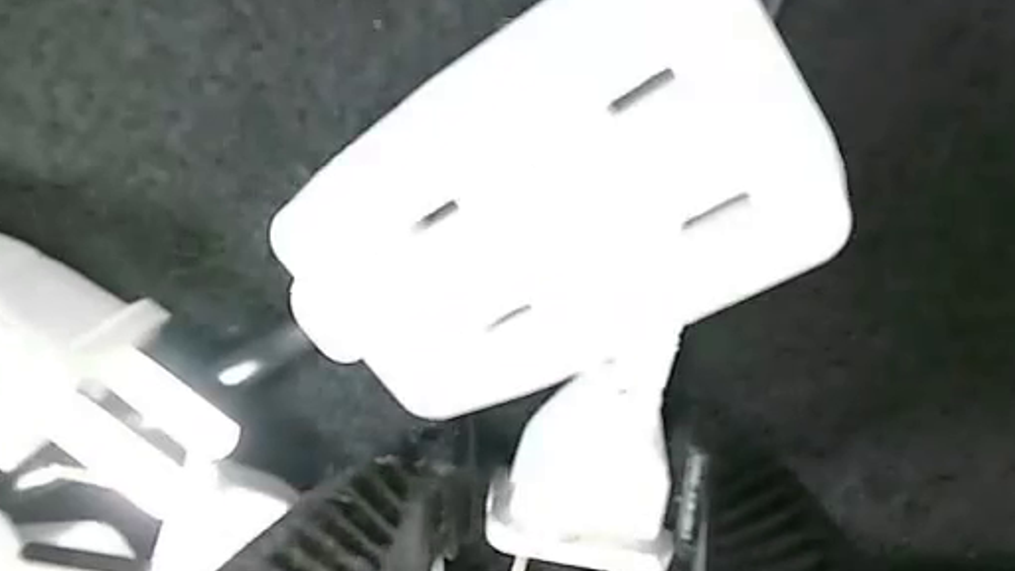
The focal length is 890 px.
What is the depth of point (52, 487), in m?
0.122
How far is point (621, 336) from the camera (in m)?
0.088
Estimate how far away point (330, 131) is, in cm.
9.9
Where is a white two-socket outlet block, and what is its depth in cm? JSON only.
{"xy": [621, 166], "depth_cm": 7.8}
